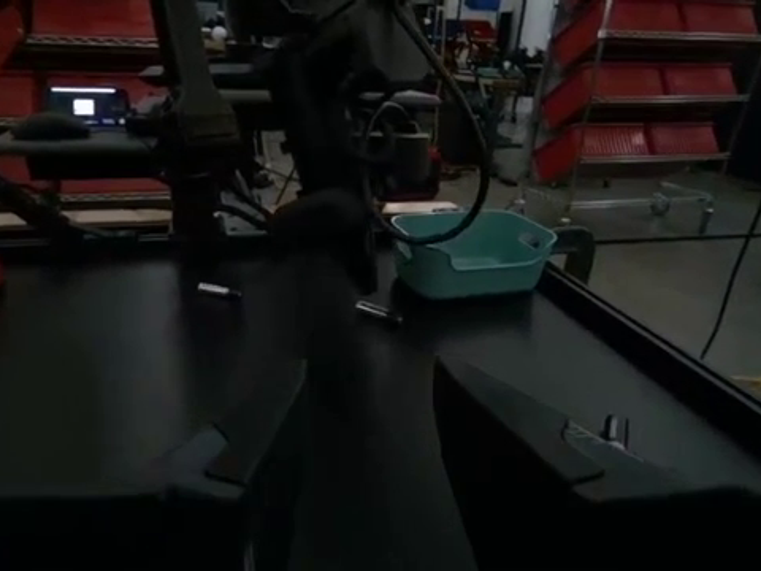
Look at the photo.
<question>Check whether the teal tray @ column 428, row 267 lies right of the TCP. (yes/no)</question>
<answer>Yes.</answer>
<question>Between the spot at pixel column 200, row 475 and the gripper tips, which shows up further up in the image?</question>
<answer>The gripper tips are further up in the image.</answer>
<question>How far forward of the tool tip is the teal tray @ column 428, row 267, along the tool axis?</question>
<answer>0.373 m more.</answer>
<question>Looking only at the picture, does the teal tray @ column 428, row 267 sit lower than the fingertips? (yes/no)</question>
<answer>No.</answer>
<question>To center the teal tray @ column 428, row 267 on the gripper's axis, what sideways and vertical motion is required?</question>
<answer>Shift 0.094 m right and 0.098 m down.</answer>
